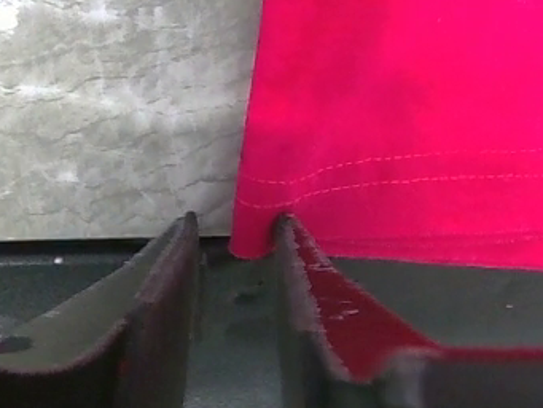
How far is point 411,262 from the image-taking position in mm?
169

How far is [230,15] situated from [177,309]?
0.202 ft

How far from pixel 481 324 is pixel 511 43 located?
8.4 centimetres

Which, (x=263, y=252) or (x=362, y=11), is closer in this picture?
(x=362, y=11)

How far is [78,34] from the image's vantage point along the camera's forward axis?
125 mm

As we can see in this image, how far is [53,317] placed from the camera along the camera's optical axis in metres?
0.086

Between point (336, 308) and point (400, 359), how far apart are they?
0.174 feet

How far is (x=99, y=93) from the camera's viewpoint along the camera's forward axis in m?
0.131

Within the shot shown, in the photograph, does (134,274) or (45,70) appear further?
(45,70)

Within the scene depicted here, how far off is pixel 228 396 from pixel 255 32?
0.098 m

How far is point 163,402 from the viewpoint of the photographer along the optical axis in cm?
10.8

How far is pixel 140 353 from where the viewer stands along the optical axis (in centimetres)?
8.8

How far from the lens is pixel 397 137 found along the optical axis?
0.474 ft

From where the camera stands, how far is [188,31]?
0.129 meters

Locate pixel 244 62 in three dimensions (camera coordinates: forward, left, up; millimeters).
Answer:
(135, 6, 31)

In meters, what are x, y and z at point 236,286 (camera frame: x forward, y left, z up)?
(0.160, 0.009, -0.021)

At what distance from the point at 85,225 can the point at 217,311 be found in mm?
41

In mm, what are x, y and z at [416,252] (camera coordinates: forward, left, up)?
(159, -36, -12)

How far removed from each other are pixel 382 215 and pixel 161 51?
6.5 centimetres

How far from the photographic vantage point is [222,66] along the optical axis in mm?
134

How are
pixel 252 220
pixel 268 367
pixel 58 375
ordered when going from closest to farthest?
pixel 58 375 < pixel 252 220 < pixel 268 367

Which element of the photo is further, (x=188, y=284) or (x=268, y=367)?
(x=268, y=367)

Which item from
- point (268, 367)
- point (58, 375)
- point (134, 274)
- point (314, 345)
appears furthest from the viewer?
point (268, 367)
